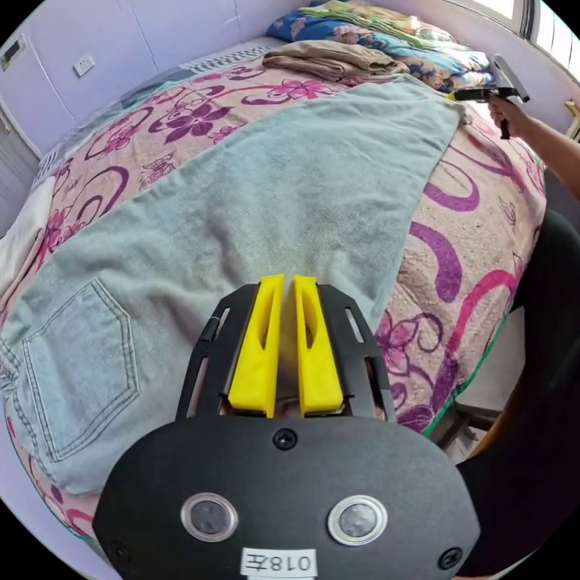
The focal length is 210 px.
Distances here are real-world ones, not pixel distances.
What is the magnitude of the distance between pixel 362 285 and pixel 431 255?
0.397ft

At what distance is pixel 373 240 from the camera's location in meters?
0.256

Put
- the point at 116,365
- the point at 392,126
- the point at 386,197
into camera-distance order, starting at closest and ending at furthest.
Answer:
the point at 116,365, the point at 386,197, the point at 392,126

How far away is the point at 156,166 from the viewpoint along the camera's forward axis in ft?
1.245

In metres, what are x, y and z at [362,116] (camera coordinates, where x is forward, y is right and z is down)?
(0.367, 0.172, -0.403)

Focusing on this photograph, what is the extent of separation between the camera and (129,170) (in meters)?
0.387

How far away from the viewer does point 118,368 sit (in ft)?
0.621

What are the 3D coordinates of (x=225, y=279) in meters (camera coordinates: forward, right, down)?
(0.242, -0.077, -0.012)

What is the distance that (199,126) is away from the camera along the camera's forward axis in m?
0.423

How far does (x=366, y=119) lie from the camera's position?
1.188 feet

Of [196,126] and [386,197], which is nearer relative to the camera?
[386,197]

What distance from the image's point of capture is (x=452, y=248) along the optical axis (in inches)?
10.16

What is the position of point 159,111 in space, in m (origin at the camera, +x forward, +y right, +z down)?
(0.495, -0.482, -0.642)

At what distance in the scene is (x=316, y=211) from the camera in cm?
27.4

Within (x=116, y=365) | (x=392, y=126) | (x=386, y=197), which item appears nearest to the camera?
(x=116, y=365)

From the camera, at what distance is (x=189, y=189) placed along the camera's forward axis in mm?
298

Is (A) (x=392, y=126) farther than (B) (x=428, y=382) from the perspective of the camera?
Yes

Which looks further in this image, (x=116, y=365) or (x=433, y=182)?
(x=433, y=182)

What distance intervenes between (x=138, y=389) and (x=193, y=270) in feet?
0.525

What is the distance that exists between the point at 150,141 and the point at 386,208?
0.636 m

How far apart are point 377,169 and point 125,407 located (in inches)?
19.37

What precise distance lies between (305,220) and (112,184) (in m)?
0.521

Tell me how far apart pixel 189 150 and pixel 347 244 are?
1.386 ft
